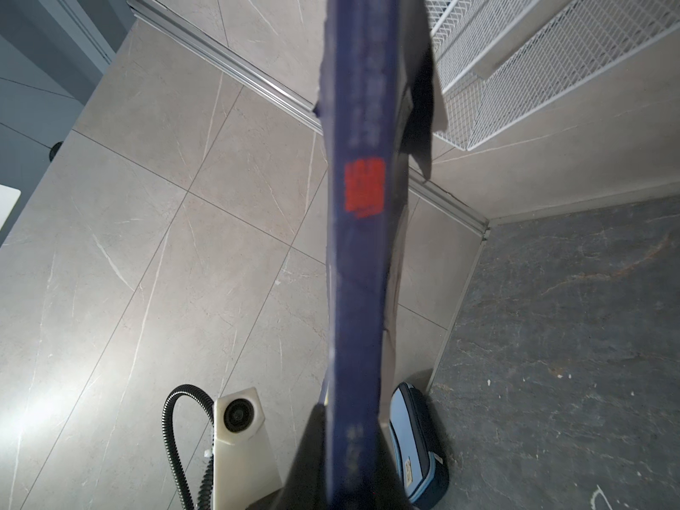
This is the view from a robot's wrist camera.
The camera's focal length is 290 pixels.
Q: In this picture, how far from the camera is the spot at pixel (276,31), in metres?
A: 0.509 metres.
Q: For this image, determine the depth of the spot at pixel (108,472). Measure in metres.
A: 0.578 metres.
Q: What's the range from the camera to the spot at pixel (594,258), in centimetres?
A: 44.8 centimetres.
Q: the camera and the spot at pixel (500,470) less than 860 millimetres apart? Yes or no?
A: Yes.
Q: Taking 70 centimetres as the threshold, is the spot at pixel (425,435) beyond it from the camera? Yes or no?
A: No.
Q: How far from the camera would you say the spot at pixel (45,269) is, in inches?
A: 22.1 inches.
